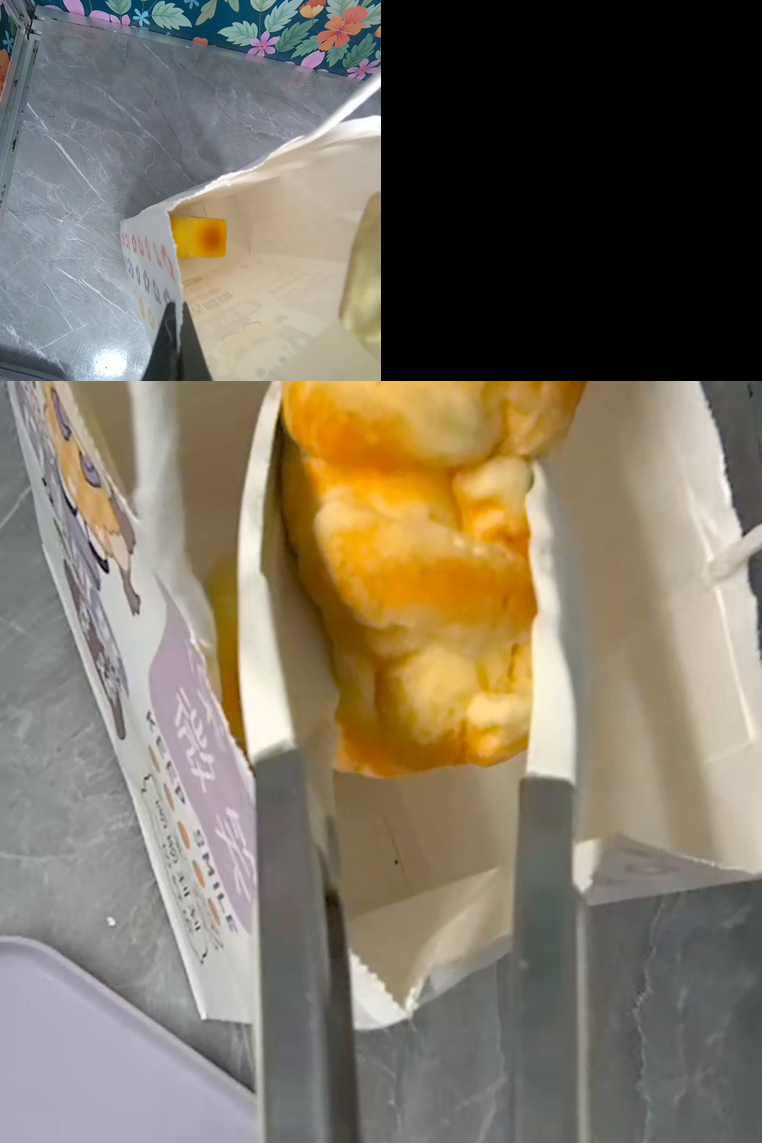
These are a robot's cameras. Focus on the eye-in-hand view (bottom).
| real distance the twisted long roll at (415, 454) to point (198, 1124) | 0.326 meters |
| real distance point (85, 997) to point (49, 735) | 0.112 meters |
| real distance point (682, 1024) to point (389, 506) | 0.407 meters |
